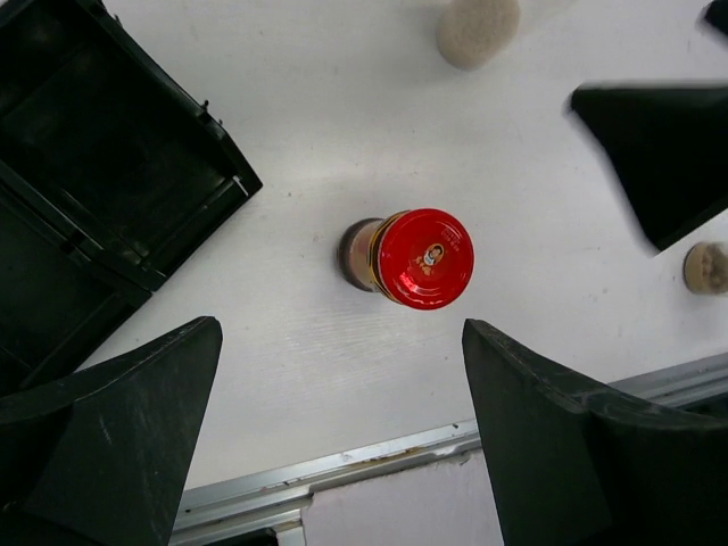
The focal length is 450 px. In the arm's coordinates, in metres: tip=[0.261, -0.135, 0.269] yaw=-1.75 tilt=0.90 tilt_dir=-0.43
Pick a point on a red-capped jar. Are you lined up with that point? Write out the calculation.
Red-capped jar: pixel (413, 256)
Spot straight below the gripper: (263, 289)
Gap right in the picture ≈ 0.080 m
Gap up in the picture ≈ 0.027 m
Picture right, in the arm's axes = (cos(yaw), sin(yaw)) = (cos(-1.75), sin(-1.75)) = (-0.178, -0.984)
Picture up, in the arm's axes = (-sin(yaw), cos(yaw)) = (0.984, -0.178)
Move = gap right · picture right + gap up · picture up = 0.080 · (-0.178, -0.984) + 0.027 · (0.984, -0.178) = (0.012, -0.084) m
New position = tip + move = (0.261, -0.135) + (0.012, -0.084) = (0.273, -0.219) m
Length of the move = √(0.012² + (-0.084)²) = 0.085 m
Lined up (within 0.02 m)? 0.085 ≥ 0.02, so no
